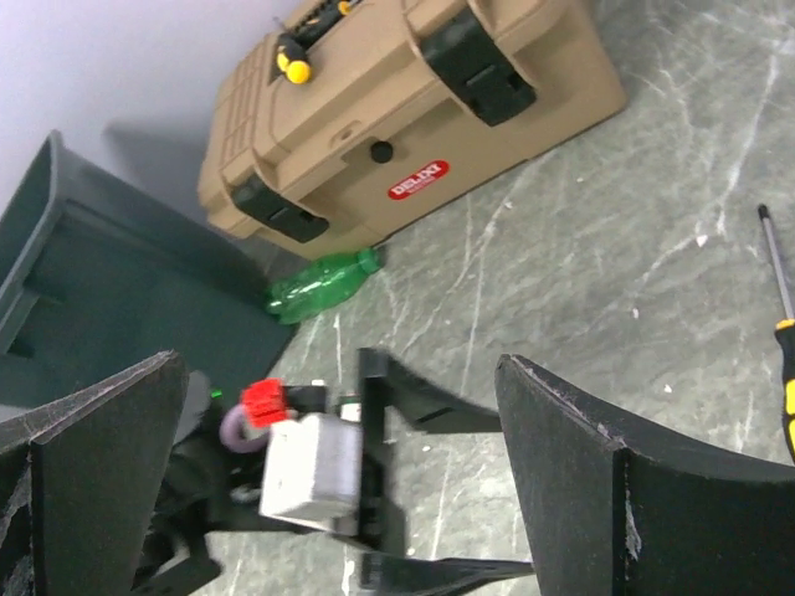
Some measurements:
In relation to the bottle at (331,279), is the bin at (108,284) right or left in the image?
Left
Is the gripper opening of 3 centimeters too narrow to fit around the bottle?
Yes
